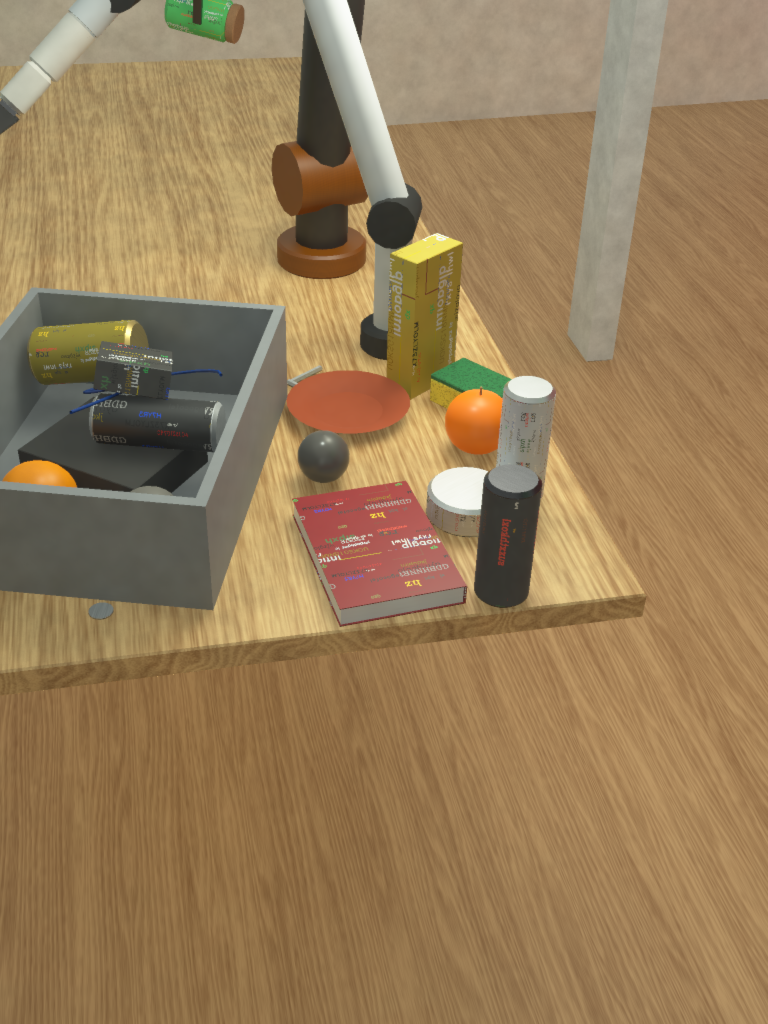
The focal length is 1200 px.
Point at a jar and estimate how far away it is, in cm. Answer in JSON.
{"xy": [214, 19], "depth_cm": 186.6}
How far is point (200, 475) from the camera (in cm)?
130.5
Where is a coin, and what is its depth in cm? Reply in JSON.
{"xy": [101, 611], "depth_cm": 112.0}
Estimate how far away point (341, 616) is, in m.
1.110
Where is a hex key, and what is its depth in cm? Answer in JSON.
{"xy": [304, 376], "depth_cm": 148.2}
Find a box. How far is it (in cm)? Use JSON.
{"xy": [423, 311], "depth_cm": 139.6}
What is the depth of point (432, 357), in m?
1.449
